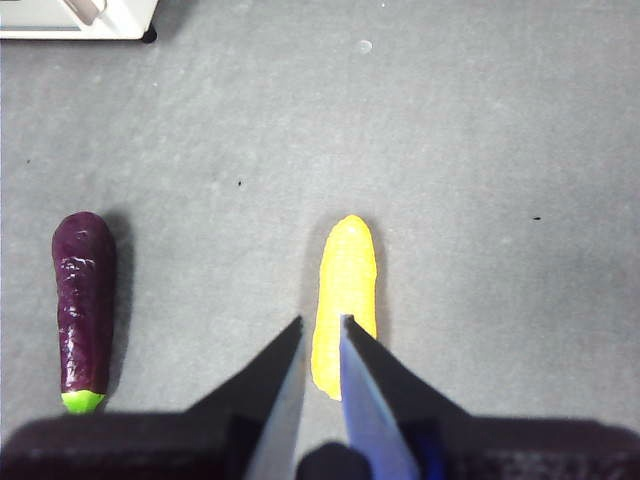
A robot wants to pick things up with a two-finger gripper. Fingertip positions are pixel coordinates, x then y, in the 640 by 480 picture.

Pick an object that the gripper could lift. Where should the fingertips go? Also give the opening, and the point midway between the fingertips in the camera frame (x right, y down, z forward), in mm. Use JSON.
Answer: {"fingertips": [[56, 331], [136, 305]], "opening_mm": 66, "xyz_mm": [-181, 62, 354]}

